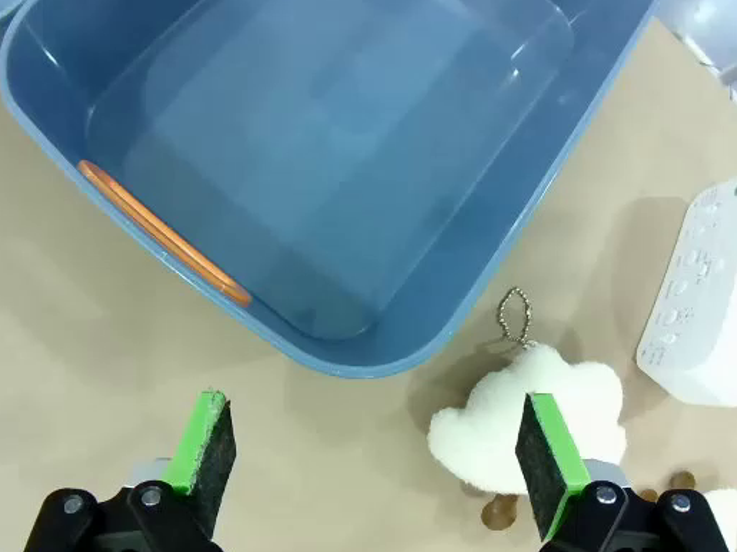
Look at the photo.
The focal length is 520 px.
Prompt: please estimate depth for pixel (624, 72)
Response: about 30 cm

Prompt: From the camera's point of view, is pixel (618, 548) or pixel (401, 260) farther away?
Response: pixel (401, 260)

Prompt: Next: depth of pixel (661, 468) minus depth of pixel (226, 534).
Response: about 5 cm

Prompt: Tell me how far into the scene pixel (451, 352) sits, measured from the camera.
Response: about 26 cm

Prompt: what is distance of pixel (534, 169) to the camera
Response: about 19 cm

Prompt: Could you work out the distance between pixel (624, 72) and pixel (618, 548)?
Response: about 31 cm

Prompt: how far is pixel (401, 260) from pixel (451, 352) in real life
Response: about 5 cm

